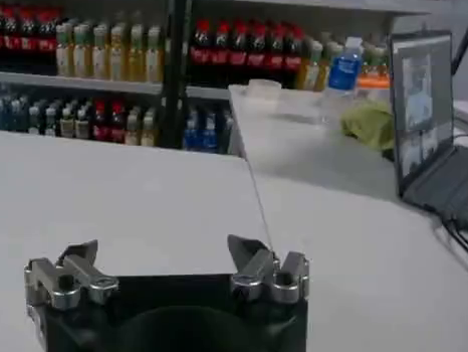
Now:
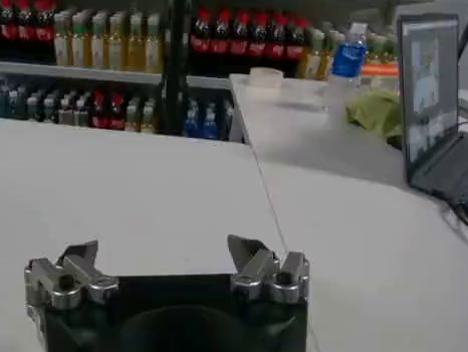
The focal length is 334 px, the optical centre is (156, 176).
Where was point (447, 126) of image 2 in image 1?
[441, 139]
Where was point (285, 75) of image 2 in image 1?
[283, 87]
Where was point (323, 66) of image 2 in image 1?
[322, 77]
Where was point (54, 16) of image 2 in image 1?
[56, 28]
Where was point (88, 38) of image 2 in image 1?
[90, 49]
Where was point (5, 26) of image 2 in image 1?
[8, 38]
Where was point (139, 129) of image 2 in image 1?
[139, 138]
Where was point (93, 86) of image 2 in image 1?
[94, 96]
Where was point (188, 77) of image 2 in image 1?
[187, 88]
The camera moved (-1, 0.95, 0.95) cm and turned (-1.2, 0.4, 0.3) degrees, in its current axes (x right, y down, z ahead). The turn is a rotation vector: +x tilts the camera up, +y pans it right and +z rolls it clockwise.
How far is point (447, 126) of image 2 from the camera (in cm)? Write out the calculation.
Match in image 1: (441, 139)
Lens distortion: small
With the camera's turn undone = (441, 139) rotated by (1.2, -0.4, -0.3) degrees = (438, 131)
Disparity in x = 438 - 447 = -9 px, too small to triangulate
Depth ≈ 65.2 cm
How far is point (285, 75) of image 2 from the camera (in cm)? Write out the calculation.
Match in image 1: (283, 87)
Lens distortion: small
With the camera's turn undone = (283, 87) rotated by (1.2, -0.4, -0.3) degrees = (281, 79)
Disparity in x = 281 - 285 = -4 px, too small to triangulate
Depth ≈ 131.9 cm
